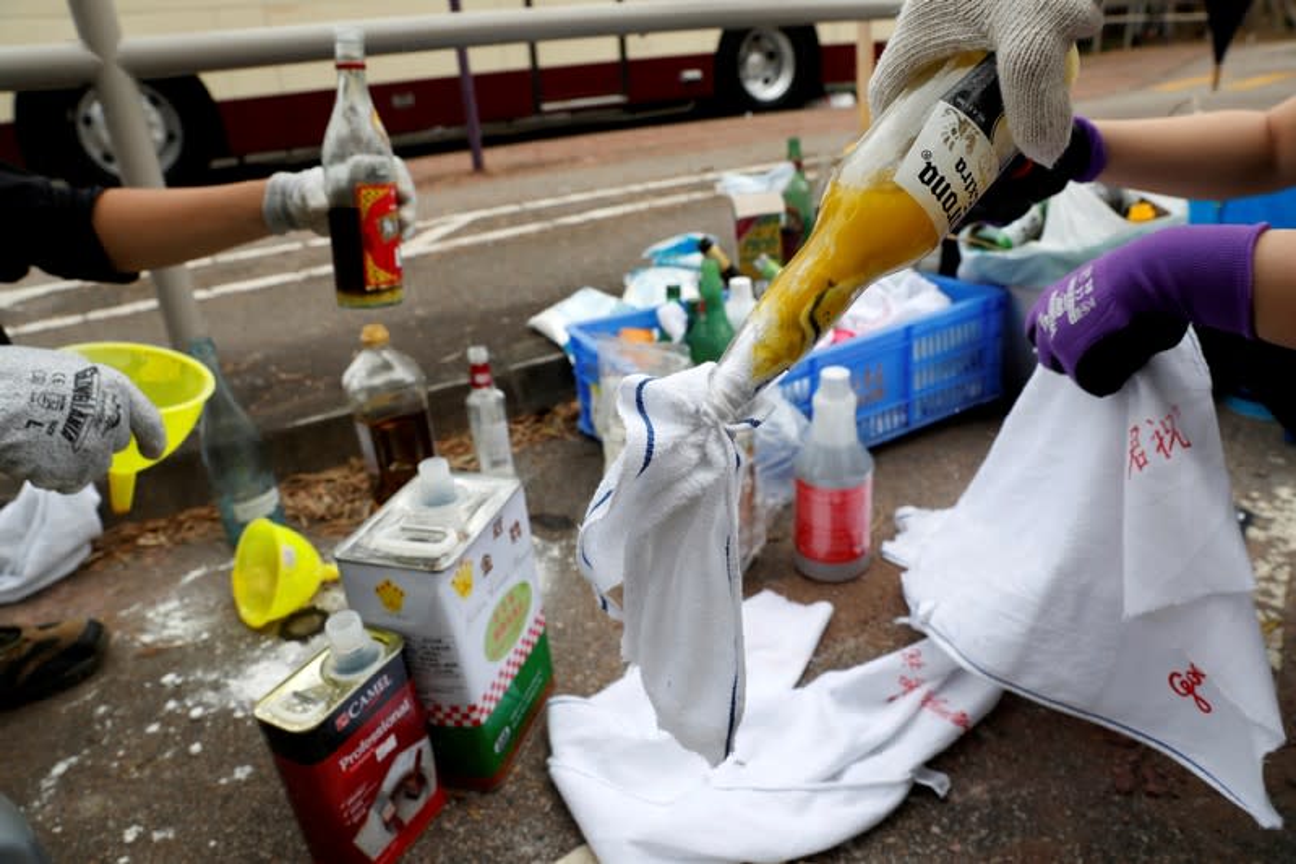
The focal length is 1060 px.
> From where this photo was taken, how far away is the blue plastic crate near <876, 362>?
135.7 cm.
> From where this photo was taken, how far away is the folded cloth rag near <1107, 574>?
87.9 cm.
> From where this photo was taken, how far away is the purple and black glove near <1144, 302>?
74.5 cm.
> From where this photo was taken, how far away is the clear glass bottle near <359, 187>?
105.0 cm.
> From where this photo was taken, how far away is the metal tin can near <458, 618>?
83.4 cm.
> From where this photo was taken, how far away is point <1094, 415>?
88.1 cm.
